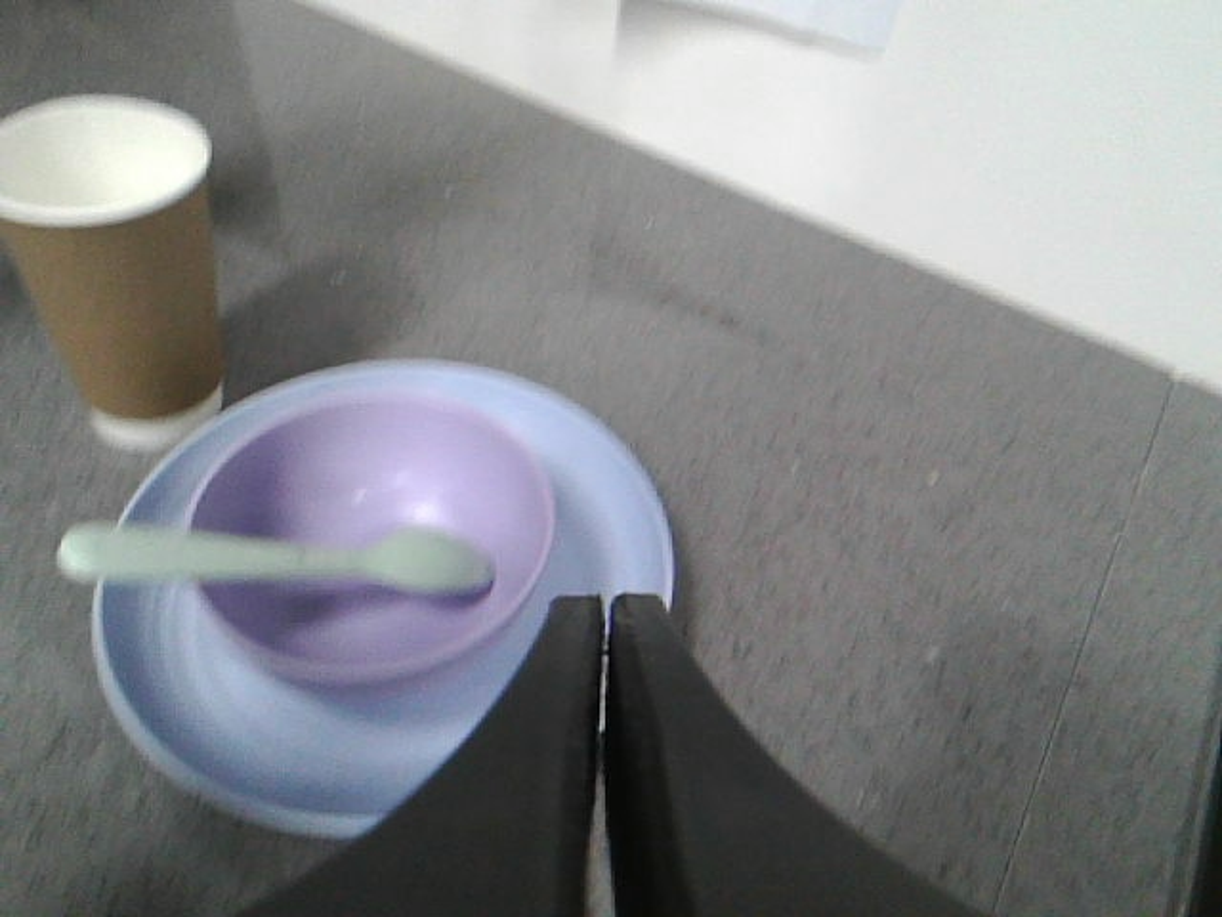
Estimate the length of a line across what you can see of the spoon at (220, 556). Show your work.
Physical size ≈ 15.4 cm
Endpoints: (58, 554), (489, 561)
Apparent size = √((489 − 58)² + (561 − 554)²) = 431 px
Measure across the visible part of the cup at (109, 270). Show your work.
Physical size ≈ 15.4 cm
Endpoints: (99, 96), (120, 445)
Apparent size = √((120 − 99)² + (445 − 96)²) = 350 px
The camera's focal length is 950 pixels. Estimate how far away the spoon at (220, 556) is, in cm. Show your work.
Depth = focal length × physical size ÷ apparent size = 950 × 15.4 ÷ 431 = 33.9 cm
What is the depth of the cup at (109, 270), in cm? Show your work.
Depth = focal length × physical size ÷ apparent size = 950 × 15.4 ÷ 350 = 41.8 cm
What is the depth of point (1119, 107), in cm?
51.8
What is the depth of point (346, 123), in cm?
67.8
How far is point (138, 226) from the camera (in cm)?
36.3
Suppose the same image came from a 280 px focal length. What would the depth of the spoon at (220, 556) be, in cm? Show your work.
Depth = focal length × physical size ÷ apparent size = 280 × 15.4 ÷ 431 = 10.0 cm
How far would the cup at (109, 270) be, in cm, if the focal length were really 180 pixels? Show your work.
Depth = focal length × physical size ÷ apparent size = 180 × 15.4 ÷ 350 = 7.9 cm
